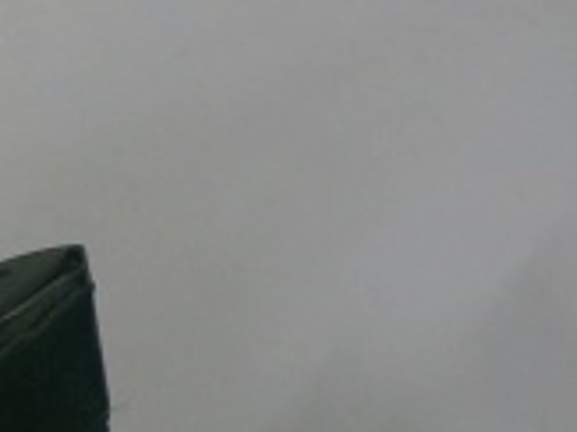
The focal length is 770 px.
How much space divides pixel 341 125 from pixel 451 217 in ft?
0.112

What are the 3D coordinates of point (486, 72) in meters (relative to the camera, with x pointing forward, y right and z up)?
(0.186, 0.048, 0.035)

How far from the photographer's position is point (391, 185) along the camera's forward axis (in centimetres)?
17.0

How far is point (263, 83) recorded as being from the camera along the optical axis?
187mm

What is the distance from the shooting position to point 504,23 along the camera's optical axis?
0.194 meters

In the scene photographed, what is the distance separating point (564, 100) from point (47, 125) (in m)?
0.119

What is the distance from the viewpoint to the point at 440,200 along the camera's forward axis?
0.167 metres

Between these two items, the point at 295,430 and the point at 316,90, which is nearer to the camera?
the point at 295,430

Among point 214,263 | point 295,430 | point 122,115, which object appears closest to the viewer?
point 295,430

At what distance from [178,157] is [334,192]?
0.035m

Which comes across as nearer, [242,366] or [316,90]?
[242,366]

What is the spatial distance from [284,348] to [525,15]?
0.108m

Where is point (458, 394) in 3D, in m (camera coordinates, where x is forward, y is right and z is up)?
(0.143, 0.033, -0.034)

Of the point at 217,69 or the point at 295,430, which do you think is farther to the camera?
the point at 217,69

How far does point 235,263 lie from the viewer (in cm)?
16.1

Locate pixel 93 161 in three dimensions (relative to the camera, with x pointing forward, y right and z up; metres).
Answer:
(0.177, -0.041, 0.011)

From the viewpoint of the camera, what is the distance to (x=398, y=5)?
199 mm

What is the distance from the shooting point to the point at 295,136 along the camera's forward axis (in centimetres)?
17.8

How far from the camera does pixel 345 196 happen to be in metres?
0.169

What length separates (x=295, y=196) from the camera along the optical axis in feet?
0.555

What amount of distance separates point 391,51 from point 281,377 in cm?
8.7

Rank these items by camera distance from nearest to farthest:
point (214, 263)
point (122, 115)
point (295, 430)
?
point (295, 430) < point (214, 263) < point (122, 115)
